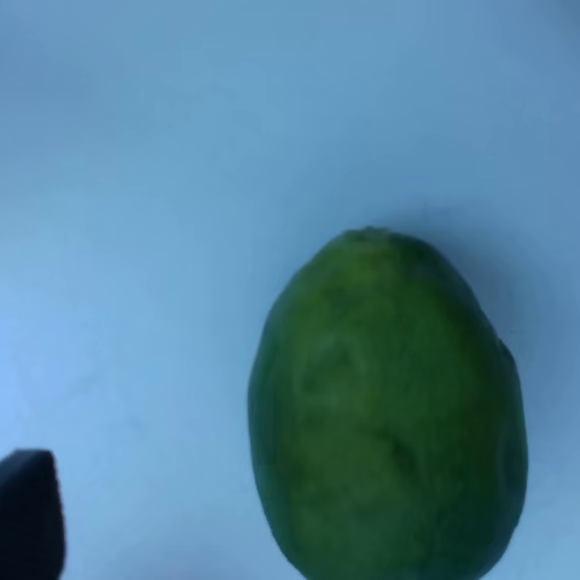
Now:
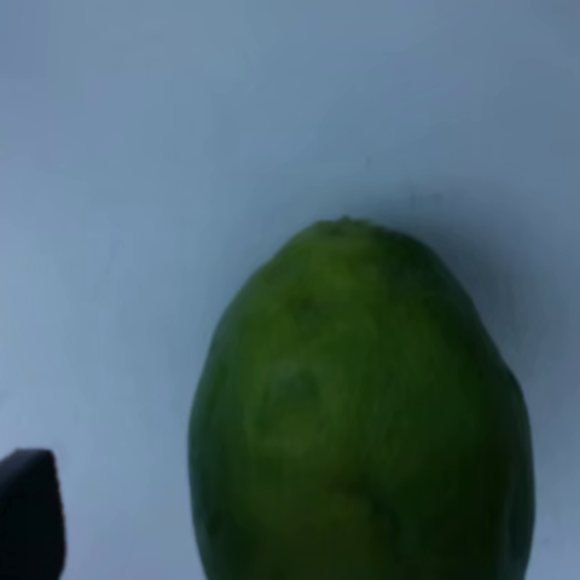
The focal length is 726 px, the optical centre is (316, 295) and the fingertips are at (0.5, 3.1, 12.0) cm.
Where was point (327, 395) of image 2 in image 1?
[356, 361]
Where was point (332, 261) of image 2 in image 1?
[358, 260]
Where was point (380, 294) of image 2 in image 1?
[396, 284]
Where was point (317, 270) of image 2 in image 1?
[346, 266]
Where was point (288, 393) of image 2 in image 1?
[326, 360]
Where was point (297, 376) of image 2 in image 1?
[333, 347]
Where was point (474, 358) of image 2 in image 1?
[469, 328]
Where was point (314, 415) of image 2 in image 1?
[346, 375]
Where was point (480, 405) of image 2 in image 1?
[474, 364]
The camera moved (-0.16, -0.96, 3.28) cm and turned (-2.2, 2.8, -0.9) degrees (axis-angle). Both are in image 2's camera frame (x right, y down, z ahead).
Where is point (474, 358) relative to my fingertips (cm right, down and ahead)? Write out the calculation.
Same point in image 1: (469, 328)
Lens distortion: small
Corrected for the turn = (469, 328) rotated by (2.2, -2.8, 0.9) degrees = (432, 302)
Shift in y = 302 − 358 = -56 px
Pixels from centre = 302 − 295 = 7 px
Depth = (focal length × move down − pixels from centre × move ahead) ÷ shift = (726 × (-0.96) − 7 × 3.28) ÷ (-56) = (-696.96 − 22.96) ÷ (-56) = -719.92 ÷ (-56) = 12.9 cm
Right of the camera = (x − centre x) × depth ÷ focal length = (474 − 316) × 12.9 ÷ 726 = 2.8 cm
Down from the camera = (y − centre y) × depth ÷ focal length = (358 − 295) × 12.9 ÷ 726 = 1.1 cm
Offset = (right, down, depth) − fingertips = (2.8, 1.1, 12.9) − (0.5, 3.1, 12.0) = (2.3, -2.0, 0.9) cm
Would the fingertips close on that exact spot? no
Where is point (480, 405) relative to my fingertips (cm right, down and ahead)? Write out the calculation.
Same point in image 1: (474, 364)
Lens distortion: small
Corrected for the turn = (474, 364) rotated by (2.2, -2.8, 0.9) degrees = (436, 338)
Shift in y = 338 − 405 = -67 px
Pixels from centre = 338 − 295 = 43 px
Depth = (focal length × move down − pixels from centre × move ahead) ÷ shift = (726 × (-0.96) − 43 × 3.28) ÷ (-67) = (-696.96 − 141.04) ÷ (-67) = -838 ÷ (-67) = 12.5 cm
Right of the camera = (x − centre x) × depth ÷ focal length = (480 − 316) × 12.5 ÷ 726 = 2.8 cm
Down from the camera = (y − centre y) × depth ÷ focal length = (405 − 295) × 12.5 ÷ 726 = 1.9 cm
Offset = (right, down, depth) − fingertips = (2.8, 1.9, 12.5) − (0.5, 3.1, 12.0) = (2.3, -1.2, 0.5) cm
Would the fingertips close on that exact spot? maybe
